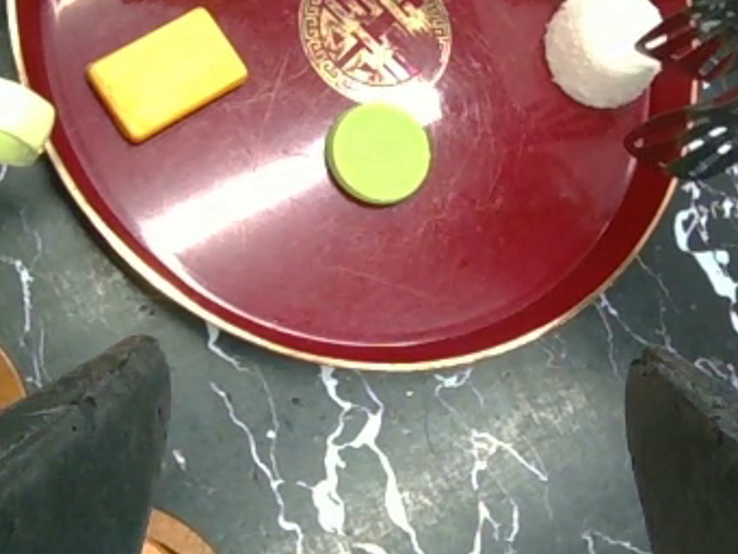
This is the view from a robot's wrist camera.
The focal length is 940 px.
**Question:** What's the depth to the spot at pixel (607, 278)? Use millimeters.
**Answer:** about 407 millimeters

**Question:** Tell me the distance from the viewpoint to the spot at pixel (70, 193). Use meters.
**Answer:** about 0.347 meters

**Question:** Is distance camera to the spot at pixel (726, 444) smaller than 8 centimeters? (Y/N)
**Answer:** N

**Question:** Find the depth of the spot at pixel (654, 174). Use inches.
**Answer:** about 16.9 inches

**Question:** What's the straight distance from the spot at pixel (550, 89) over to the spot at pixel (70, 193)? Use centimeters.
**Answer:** about 22.0 centimeters

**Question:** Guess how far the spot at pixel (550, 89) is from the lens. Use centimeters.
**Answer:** about 43.3 centimeters

